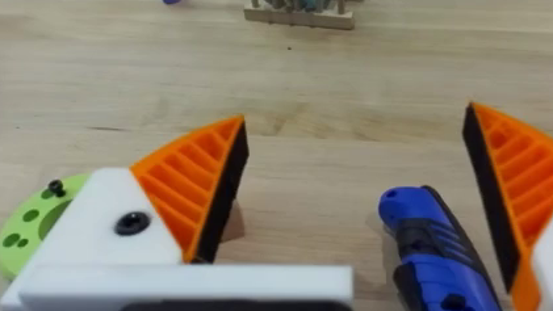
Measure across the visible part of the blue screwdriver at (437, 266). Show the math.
True size: about 5.0 cm
Endpoints: (397, 285), (474, 250)
Size in pixels = sqrt((474 - 397)^2 + (285 - 250)^2) = 85 px
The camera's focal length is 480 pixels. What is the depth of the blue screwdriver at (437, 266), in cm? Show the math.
Distance from the camera = focal length * true size / size in pixels = 480 * 5.0 / 85 = 28.2 cm
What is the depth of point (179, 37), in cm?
53.3
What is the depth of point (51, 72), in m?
0.485
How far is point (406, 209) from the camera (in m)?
0.307
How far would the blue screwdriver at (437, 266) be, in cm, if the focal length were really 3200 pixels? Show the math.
Distance from the camera = focal length * true size / size in pixels = 3200 * 5.0 / 85 = 188.2 cm
